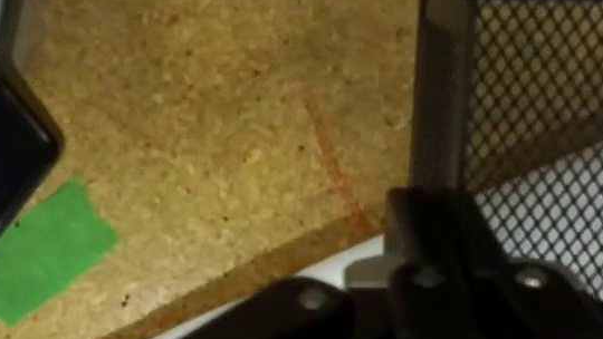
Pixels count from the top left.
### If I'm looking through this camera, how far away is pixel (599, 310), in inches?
4.8

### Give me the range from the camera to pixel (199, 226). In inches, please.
8.5

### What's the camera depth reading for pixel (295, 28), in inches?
8.1

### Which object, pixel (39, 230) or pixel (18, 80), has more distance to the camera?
pixel (39, 230)

